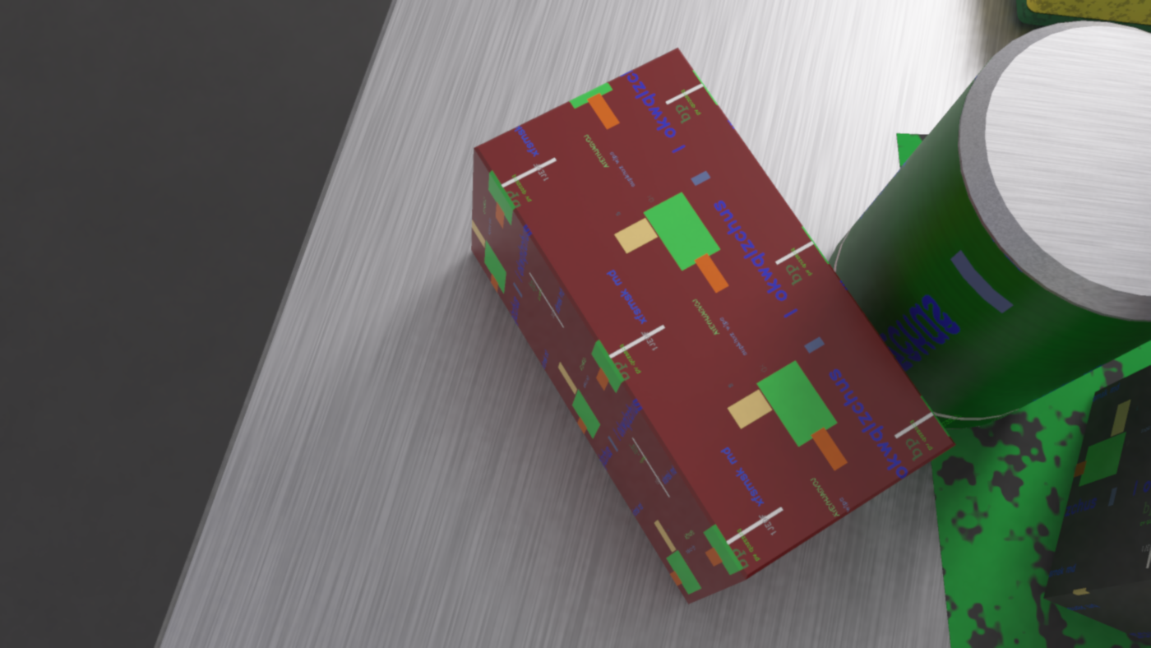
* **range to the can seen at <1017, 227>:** 23.9 centimetres
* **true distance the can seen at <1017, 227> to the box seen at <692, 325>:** 7.6 centimetres
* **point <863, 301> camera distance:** 30.9 centimetres
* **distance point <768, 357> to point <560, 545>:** 8.9 centimetres
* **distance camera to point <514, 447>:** 32.5 centimetres
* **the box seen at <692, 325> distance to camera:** 26.9 centimetres
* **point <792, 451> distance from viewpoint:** 26.1 centimetres
